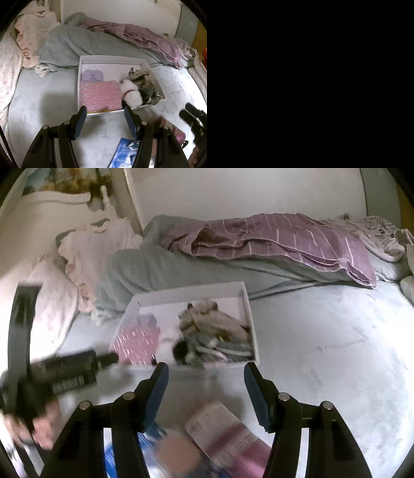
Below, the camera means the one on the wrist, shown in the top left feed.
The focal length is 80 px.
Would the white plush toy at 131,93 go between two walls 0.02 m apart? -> no
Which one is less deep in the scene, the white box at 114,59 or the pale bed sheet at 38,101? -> pale bed sheet
